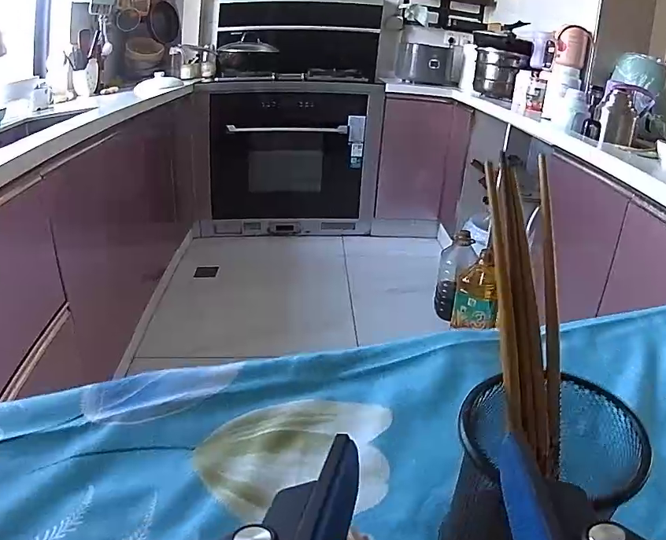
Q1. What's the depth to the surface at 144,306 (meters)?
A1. Around 1.670 m.

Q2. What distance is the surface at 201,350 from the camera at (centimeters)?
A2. It's about 160.5 cm away.

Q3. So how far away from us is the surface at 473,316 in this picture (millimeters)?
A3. Somewhere near 1594 mm.

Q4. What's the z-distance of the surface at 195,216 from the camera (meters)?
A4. Close to 2.387 m.

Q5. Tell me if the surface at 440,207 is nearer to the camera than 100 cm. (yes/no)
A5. No.

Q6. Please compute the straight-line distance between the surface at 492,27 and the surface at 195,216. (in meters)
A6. It comes to 1.829 m.

